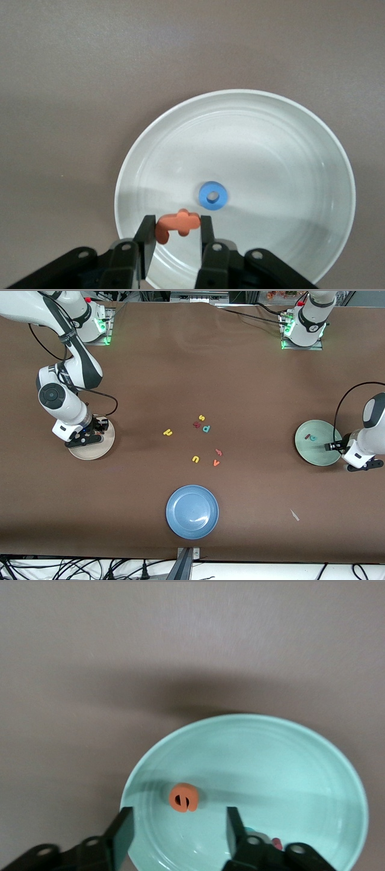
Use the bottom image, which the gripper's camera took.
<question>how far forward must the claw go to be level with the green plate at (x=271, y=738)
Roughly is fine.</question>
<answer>about 2 cm</answer>
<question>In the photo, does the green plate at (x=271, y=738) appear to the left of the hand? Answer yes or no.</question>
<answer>no</answer>
